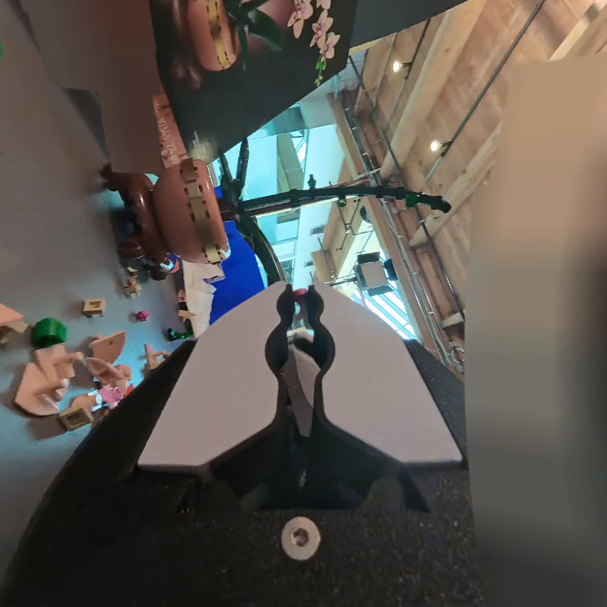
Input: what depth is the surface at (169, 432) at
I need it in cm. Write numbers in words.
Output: Seven centimetres
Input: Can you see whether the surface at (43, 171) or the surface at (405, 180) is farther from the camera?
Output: The surface at (405, 180)
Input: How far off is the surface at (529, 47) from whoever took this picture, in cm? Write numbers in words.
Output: Two hundred seventy-five centimetres
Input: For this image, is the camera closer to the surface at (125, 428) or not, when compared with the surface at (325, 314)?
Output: Yes
